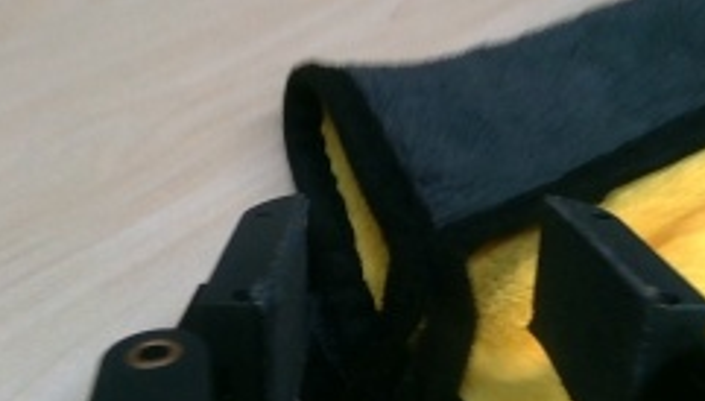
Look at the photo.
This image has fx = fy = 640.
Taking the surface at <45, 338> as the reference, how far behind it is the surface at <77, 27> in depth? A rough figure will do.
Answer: Around 6cm
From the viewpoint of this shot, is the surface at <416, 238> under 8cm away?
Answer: No
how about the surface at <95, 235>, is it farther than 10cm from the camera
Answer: Yes
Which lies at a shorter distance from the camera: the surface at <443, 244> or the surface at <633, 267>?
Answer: The surface at <633, 267>
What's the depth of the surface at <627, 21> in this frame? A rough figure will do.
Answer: Around 20cm
